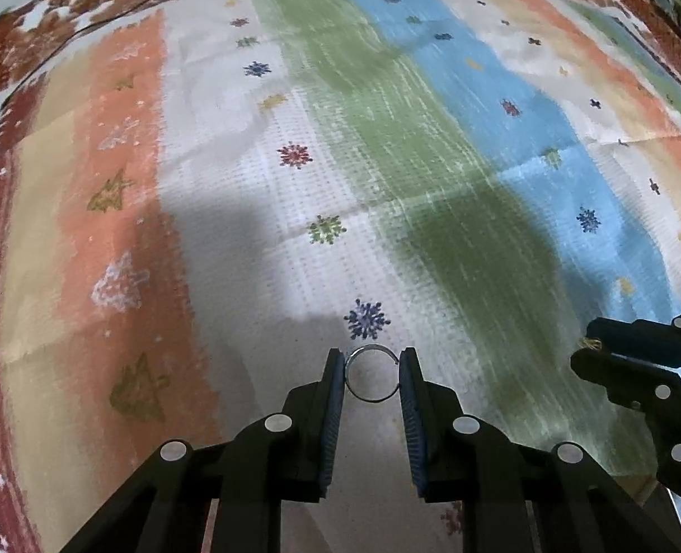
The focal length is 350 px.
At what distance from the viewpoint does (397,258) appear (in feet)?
0.63

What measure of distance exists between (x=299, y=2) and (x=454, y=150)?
277mm

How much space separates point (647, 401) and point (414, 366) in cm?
9.8

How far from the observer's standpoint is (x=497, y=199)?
212mm

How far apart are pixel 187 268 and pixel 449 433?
0.16 m

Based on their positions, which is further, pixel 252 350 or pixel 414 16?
pixel 414 16

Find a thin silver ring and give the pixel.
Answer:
(370, 382)

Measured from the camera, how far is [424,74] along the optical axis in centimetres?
25.9

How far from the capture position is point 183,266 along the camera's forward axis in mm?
185

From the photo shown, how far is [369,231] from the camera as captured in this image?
199mm

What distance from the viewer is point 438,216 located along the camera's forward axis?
0.673ft

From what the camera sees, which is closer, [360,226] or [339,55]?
[360,226]

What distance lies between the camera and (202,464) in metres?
0.07

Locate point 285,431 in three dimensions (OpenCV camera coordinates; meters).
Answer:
(-0.014, 0.037, 0.077)

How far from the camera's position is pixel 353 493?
0.14 metres

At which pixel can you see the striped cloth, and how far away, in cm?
[422,143], 22.7 cm

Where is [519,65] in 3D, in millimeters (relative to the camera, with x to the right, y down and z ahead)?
(185, -229, 280)

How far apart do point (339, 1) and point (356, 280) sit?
13.72 inches
